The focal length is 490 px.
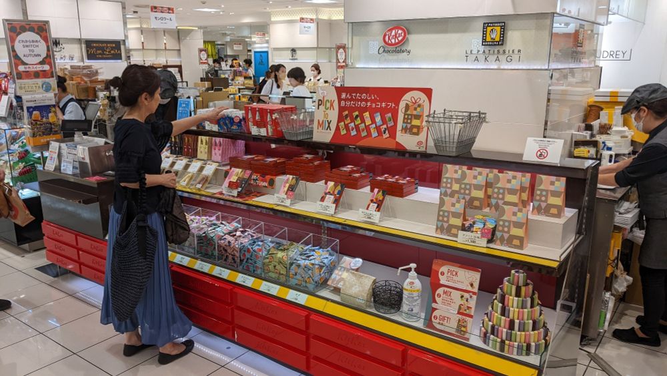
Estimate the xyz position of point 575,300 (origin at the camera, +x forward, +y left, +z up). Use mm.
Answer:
(2668, -1314, -609)

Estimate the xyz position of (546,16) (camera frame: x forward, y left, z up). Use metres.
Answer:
(4.03, -1.75, 1.41)

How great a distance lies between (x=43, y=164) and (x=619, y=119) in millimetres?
5628

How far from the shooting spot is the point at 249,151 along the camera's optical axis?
12.6ft

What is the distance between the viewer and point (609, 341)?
11.8 ft

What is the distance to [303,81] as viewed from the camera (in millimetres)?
7875

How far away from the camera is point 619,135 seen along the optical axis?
13.6ft

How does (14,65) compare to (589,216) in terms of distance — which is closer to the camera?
(589,216)

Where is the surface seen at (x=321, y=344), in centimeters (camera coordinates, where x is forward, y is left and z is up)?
(279, 7, -89)

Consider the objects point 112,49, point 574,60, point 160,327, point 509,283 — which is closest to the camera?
point 509,283

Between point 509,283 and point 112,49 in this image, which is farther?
point 112,49

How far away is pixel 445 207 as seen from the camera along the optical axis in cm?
252

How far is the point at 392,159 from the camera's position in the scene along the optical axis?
10.3 ft

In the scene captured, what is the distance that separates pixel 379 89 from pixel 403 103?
0.19 meters

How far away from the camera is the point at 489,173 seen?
247cm

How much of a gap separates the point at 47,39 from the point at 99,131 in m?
1.29

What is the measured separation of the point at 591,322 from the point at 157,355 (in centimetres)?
311

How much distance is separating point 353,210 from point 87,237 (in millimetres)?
2594

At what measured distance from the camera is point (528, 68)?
13.6 ft

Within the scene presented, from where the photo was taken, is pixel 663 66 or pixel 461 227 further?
pixel 663 66

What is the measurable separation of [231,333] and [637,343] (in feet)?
9.54

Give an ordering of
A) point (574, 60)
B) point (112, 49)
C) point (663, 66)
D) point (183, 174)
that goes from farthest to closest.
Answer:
point (112, 49), point (663, 66), point (574, 60), point (183, 174)

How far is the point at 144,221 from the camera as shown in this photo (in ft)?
9.77
